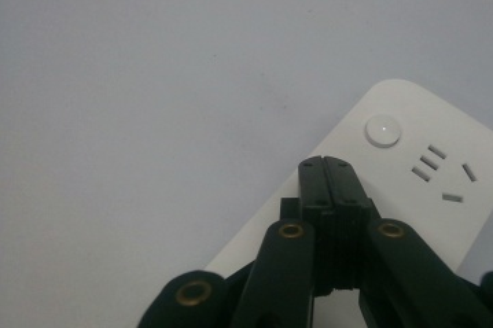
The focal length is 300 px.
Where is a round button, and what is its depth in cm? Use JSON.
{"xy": [383, 129], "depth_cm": 12.1}
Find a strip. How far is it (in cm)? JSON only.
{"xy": [437, 177], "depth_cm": 11.4}
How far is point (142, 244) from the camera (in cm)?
13.3
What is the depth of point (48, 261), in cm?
12.9
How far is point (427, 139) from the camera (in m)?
0.120
